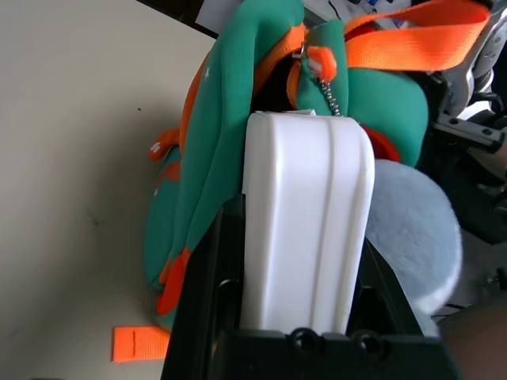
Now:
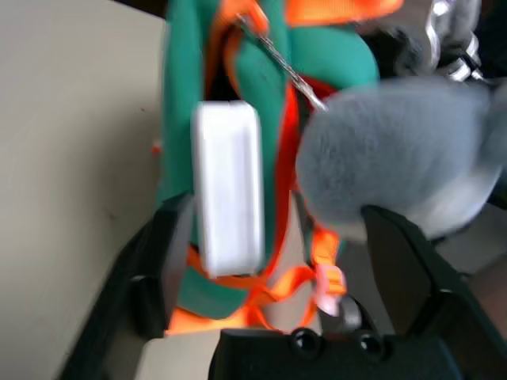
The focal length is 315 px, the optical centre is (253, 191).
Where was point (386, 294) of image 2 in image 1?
on the gripper
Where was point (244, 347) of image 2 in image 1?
on the gripper
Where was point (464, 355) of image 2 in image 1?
on the gripper
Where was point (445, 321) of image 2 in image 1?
on the gripper
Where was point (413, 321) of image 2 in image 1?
on the gripper
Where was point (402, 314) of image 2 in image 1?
on the gripper
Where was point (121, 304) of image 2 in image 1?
on the gripper
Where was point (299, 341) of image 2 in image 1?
on the gripper
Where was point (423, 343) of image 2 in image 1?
on the gripper
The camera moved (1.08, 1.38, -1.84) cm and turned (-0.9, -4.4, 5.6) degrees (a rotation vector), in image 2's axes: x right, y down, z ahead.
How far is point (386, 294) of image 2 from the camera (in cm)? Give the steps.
Same point in image 1: it moves with the camera, so can't triangulate
Estimated depth ≈ 10.4 cm
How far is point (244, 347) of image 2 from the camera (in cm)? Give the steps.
Same point in image 1: it moves with the camera, so can't triangulate
Estimated depth ≈ 6.1 cm
